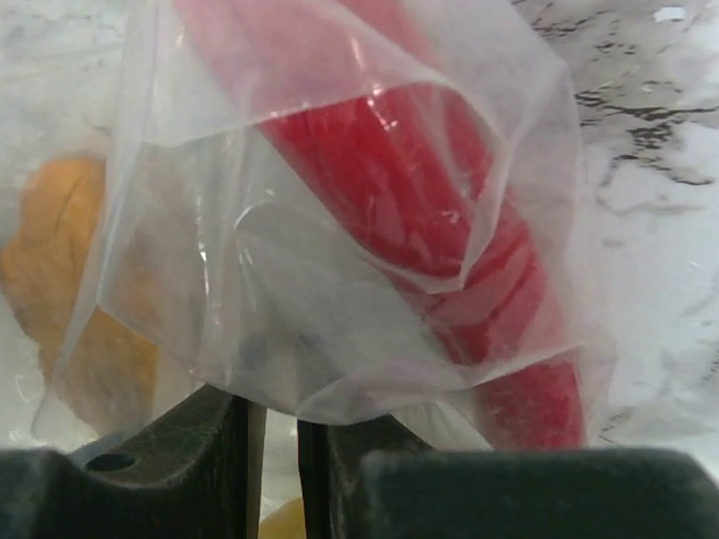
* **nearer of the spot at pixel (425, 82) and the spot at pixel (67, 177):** spot at pixel (425, 82)
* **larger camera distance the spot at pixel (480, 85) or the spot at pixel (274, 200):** spot at pixel (274, 200)
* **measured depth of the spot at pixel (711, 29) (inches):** 3.4
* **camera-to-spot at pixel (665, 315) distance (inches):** 4.4
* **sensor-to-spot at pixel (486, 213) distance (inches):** 4.3
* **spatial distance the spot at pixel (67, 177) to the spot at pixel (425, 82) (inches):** 4.1
